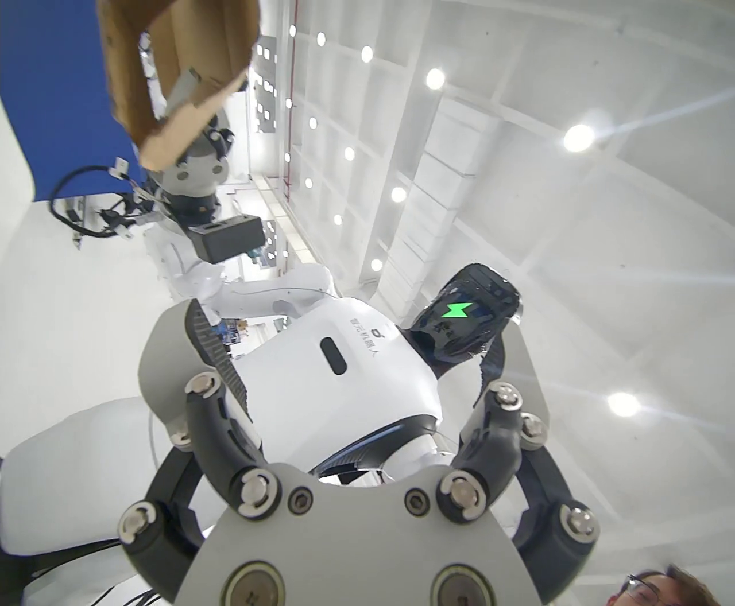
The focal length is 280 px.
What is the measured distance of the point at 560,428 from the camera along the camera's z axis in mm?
4313

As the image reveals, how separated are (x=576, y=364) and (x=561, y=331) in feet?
1.715

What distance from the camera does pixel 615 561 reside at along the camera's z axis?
3465 millimetres

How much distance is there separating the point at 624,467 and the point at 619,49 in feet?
18.167

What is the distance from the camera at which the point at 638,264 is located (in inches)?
126.14

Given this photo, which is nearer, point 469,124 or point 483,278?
point 483,278

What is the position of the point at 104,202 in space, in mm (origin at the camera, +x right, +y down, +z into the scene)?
(-2562, -1095, 2624)

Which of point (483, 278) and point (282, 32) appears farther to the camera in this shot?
point (282, 32)

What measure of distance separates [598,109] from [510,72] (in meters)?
1.369

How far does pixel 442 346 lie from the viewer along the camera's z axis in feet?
1.789

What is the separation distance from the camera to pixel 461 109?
13.396ft

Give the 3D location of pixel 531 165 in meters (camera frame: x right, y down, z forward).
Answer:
(2.524, -2.104, 3.859)

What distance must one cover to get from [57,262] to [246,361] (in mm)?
2481

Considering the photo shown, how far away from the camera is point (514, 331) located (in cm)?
10.9

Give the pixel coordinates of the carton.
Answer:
[177,68]

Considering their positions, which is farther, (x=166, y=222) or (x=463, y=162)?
(x=463, y=162)

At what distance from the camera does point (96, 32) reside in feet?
2.121

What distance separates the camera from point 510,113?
3864 mm
